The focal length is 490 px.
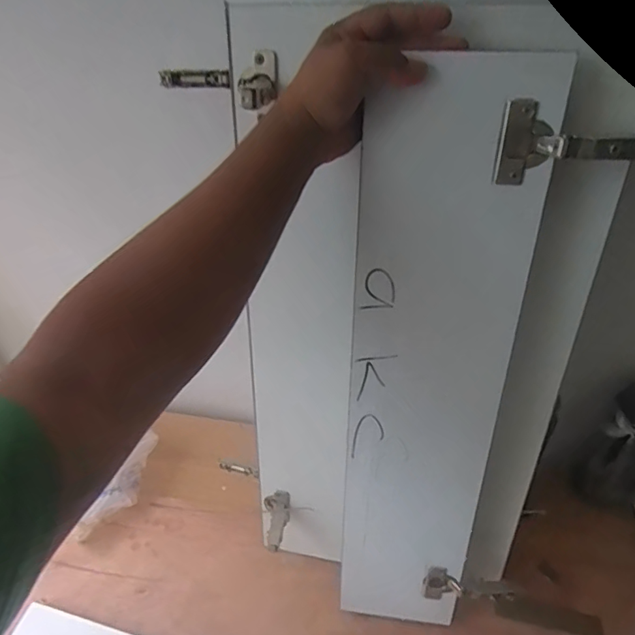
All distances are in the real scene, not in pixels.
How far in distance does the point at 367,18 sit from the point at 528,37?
0.123 m

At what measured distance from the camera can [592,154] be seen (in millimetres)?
376

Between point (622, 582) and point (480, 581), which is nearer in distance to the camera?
point (480, 581)

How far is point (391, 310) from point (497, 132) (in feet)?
0.570

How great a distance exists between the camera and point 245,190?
14.37 inches

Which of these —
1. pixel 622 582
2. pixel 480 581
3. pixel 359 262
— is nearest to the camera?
pixel 359 262

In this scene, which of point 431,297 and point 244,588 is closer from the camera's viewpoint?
point 431,297

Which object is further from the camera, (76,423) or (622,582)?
(622,582)

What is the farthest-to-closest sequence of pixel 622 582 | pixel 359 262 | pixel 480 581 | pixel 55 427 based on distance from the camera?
pixel 622 582
pixel 480 581
pixel 359 262
pixel 55 427

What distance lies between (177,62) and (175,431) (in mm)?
627

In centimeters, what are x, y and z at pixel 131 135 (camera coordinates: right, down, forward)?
(-20.5, -20.1, 54.5)

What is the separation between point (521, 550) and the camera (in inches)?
30.09

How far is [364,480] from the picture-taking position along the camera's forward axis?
56.1 cm

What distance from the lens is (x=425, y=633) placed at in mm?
665

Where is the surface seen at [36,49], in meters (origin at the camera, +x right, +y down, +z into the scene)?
(-0.162, -0.154, 0.285)

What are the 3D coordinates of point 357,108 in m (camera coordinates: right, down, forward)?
(0.030, -0.159, 0.377)

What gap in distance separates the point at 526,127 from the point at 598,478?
57.7 centimetres

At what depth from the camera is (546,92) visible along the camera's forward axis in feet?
1.207

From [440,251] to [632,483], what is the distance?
1.785 ft

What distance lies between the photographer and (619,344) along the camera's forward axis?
2.254 feet

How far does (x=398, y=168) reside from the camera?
0.406 m

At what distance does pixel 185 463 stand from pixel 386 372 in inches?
20.83

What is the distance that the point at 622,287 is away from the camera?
666mm
